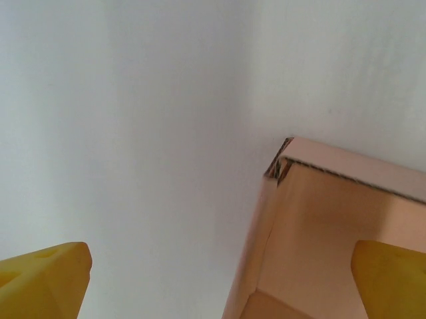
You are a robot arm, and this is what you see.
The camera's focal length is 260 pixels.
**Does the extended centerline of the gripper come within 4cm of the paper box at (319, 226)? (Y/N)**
N

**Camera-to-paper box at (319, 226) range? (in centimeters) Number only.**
12.7

